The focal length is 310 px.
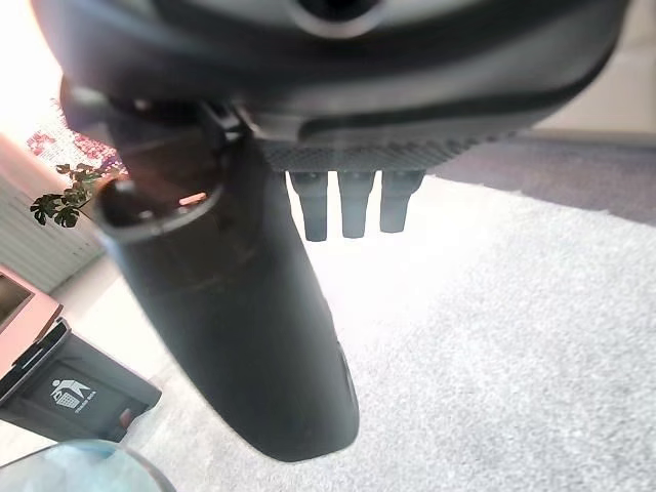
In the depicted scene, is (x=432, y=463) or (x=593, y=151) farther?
(x=593, y=151)

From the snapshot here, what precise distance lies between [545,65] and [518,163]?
0.847 metres

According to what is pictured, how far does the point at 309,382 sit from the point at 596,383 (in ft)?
1.466

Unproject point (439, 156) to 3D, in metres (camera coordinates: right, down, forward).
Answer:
(0.026, -0.023, 0.070)

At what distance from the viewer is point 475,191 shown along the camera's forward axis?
0.776 m

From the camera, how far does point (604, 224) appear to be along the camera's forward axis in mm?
500

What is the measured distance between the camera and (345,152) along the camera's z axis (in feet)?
0.221

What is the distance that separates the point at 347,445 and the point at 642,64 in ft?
2.098

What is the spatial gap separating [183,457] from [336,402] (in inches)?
31.30

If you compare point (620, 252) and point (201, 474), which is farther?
point (201, 474)

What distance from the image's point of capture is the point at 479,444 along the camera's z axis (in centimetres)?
38.2

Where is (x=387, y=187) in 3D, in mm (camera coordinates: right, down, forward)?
(21, -24, 105)

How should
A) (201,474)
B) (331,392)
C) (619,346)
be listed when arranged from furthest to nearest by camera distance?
1. (201,474)
2. (619,346)
3. (331,392)

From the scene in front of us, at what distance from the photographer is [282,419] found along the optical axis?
0.237ft

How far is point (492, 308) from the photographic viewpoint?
0.511 metres

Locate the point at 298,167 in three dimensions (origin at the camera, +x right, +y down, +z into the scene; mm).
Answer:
(-7, -22, 75)

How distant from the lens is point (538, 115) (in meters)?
0.057

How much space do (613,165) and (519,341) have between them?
1.375 feet

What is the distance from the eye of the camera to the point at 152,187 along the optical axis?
0.054 m

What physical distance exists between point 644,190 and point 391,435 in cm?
57.3

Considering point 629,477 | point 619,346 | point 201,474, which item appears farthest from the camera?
point 201,474

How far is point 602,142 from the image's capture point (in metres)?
0.608

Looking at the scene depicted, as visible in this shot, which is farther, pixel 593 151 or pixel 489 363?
pixel 593 151
